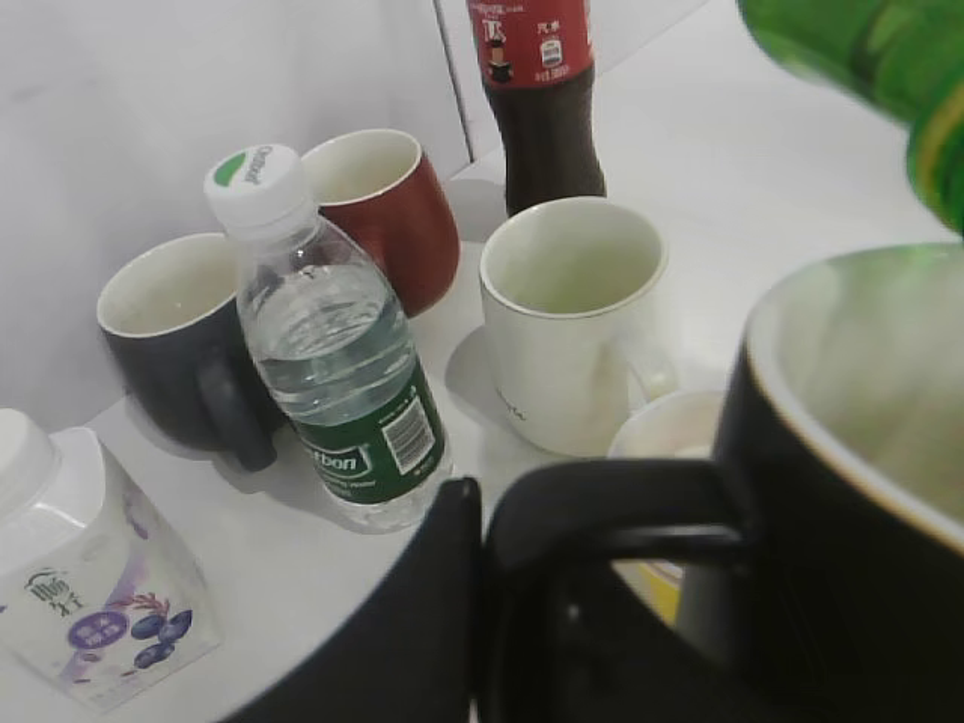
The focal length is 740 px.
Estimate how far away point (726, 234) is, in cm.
43.3
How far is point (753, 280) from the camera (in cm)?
40.1
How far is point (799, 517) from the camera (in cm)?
7.8
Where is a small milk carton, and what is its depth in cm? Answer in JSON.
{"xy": [83, 573], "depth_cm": 25.1}
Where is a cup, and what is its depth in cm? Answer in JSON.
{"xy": [844, 497], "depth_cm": 7.3}
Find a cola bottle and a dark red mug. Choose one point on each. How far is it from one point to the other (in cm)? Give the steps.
Cola bottle: at (543, 91), depth ≈ 37.2 cm
Dark red mug: at (384, 196), depth ≈ 38.4 cm
Offset across the image ≈ 9.5 cm
Depth offset = 38.4 − 37.2 = 1.2 cm
Distance = √(offset across the image² + depth offset²) = √(9.5² + 1.2²) = 9.6 cm
